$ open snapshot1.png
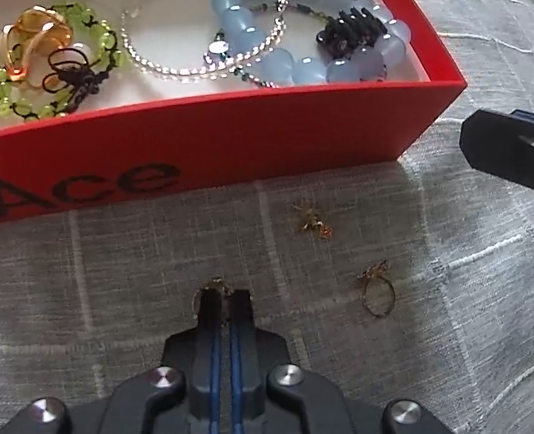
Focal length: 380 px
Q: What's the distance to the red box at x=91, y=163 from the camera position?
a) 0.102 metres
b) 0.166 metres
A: a)
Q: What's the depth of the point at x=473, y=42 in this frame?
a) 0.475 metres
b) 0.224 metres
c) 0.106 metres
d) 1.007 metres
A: b)
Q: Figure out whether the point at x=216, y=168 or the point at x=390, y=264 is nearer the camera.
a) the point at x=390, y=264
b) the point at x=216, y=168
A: b)
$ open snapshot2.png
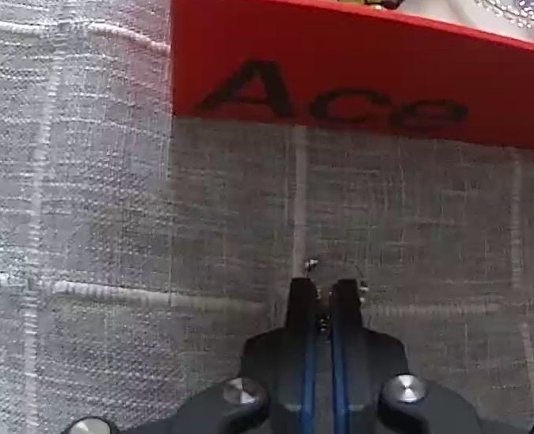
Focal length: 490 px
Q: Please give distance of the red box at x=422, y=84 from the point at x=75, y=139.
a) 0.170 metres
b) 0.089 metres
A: b)
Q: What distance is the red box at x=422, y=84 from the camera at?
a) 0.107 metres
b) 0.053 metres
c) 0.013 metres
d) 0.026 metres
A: a)
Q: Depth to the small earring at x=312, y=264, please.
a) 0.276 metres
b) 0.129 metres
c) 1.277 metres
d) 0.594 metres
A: b)
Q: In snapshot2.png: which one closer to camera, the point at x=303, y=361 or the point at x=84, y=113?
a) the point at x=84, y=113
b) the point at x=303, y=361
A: b)
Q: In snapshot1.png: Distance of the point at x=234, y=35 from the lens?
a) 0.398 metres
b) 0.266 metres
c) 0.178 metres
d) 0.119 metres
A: d)
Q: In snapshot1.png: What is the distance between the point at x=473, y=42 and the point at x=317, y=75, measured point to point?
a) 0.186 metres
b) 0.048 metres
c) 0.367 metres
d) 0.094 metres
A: a)
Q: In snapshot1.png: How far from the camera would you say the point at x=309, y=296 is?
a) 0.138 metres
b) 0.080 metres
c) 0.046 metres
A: a)
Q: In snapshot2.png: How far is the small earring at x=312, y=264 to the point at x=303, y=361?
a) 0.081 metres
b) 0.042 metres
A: b)
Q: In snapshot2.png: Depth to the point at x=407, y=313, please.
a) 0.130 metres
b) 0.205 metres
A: a)
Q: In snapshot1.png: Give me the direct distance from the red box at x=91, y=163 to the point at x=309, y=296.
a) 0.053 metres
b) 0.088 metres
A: b)
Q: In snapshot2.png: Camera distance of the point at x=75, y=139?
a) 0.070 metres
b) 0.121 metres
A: b)
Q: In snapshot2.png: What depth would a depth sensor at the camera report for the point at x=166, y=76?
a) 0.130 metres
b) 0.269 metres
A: a)
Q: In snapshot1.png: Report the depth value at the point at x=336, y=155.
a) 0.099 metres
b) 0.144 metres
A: b)
